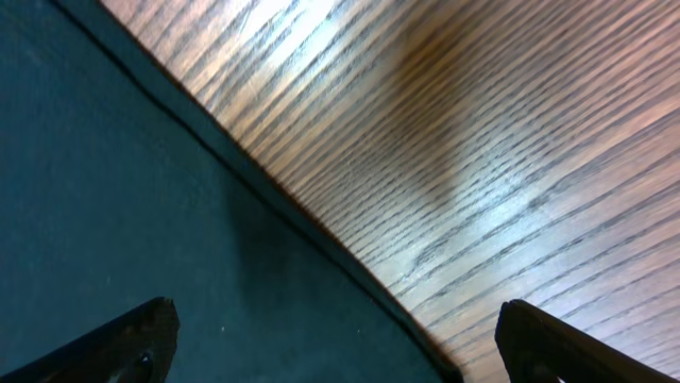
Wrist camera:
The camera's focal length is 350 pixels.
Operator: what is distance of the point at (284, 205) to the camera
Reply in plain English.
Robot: The z-distance from the camera to the point at (284, 205) is 13.0 centimetres.
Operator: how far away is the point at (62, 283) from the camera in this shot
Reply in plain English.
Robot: The estimated depth of the point at (62, 283) from the camera is 16.1 centimetres.
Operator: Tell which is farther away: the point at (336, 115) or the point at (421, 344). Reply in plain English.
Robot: Out of the point at (336, 115) and the point at (421, 344), the one further from the camera is the point at (421, 344).
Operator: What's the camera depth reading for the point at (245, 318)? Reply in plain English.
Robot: The camera sees the point at (245, 318) at a depth of 15.9 centimetres.
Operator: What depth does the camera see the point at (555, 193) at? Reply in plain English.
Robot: In this image, the depth of the point at (555, 193) is roughly 11.6 centimetres.
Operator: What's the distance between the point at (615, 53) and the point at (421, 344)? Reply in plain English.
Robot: The distance from the point at (615, 53) to the point at (421, 344) is 12.9 centimetres.
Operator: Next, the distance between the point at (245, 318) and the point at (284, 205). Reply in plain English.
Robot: distance from the point at (245, 318) to the point at (284, 205) is roughly 6.5 centimetres
